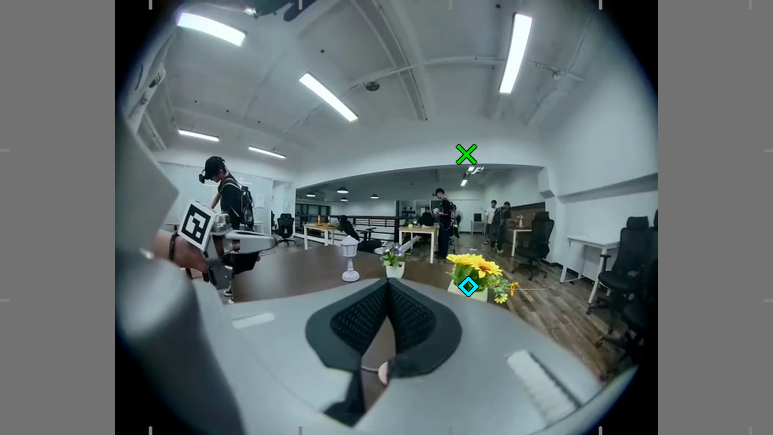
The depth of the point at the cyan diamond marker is twenty-nine centimetres.
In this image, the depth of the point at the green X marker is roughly two hundred twenty-five centimetres.
